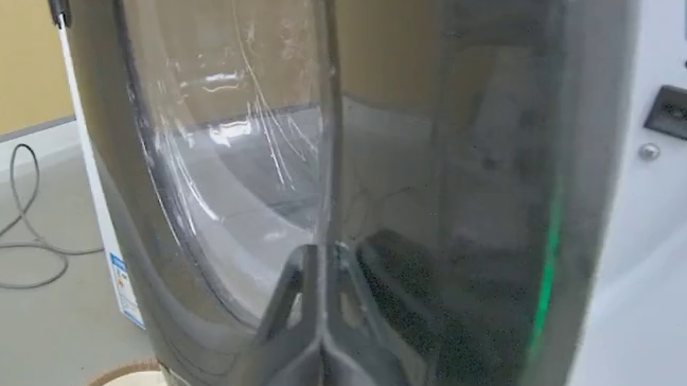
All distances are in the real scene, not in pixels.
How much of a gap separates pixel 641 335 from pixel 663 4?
0.554 ft

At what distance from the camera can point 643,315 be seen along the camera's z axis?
284 mm

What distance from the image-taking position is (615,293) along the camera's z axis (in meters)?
0.29

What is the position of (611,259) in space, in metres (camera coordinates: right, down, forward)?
(0.147, 0.037, 0.292)

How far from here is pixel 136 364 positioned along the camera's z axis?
48.0cm

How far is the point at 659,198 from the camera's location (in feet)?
0.89

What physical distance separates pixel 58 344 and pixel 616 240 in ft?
2.31

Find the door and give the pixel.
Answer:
(231, 119)

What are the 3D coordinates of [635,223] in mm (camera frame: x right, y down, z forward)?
(154, 16, 283)

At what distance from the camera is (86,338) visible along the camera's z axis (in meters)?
0.70

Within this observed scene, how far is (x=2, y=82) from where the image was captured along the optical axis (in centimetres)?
99.7

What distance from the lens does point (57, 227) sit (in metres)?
0.92

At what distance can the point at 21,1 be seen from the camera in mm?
965
